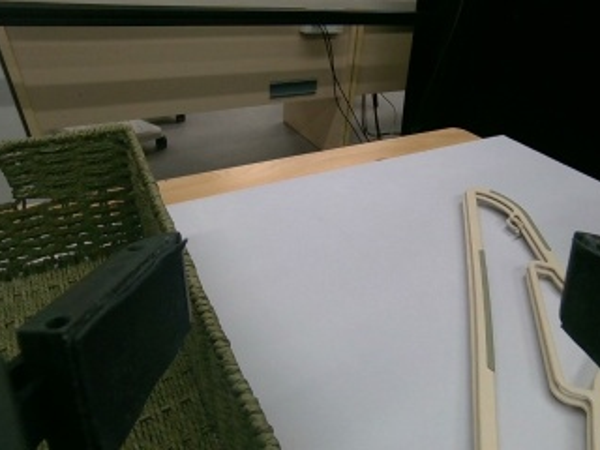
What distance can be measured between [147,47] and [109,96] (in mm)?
198

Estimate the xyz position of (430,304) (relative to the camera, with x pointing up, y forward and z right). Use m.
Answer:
(-0.071, 0.356, 0.117)

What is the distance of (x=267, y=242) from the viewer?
0.419m

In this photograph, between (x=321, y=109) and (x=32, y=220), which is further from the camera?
(x=321, y=109)

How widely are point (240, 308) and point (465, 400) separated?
187 mm

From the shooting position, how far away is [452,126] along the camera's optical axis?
136.9 cm

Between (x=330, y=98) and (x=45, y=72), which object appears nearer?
(x=45, y=72)

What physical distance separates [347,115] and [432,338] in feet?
5.186

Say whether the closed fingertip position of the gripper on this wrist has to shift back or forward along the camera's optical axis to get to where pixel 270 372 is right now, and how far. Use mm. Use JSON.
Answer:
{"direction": "forward", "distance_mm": 182}

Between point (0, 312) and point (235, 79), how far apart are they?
1.319m

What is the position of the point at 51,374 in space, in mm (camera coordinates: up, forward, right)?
(-21, 61, -35)

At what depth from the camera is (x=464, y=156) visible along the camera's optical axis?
2.037 feet

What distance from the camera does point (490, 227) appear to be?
46.2 cm

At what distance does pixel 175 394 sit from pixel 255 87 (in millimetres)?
1430

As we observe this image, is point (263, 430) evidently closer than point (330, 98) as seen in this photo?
Yes

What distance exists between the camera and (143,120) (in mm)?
1908

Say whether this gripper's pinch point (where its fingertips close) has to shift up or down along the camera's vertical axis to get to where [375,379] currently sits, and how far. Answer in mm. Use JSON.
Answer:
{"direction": "down", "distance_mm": 105}

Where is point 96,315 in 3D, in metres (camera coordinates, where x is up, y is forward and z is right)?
(-0.014, 0.065, -0.031)

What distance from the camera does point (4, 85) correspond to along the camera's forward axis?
1.170 metres

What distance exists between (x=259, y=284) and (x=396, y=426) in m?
0.166

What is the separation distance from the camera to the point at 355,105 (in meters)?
1.794

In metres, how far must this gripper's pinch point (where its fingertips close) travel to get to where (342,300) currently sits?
0.252

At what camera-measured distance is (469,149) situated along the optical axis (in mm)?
645

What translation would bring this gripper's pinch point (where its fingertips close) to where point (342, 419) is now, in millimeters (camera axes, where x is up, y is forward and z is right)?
(-121, 154, 9)

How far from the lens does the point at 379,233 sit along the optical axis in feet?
1.450

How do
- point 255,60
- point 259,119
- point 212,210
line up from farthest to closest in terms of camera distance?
point 259,119 > point 255,60 > point 212,210

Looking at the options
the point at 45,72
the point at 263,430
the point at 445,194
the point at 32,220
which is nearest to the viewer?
the point at 263,430
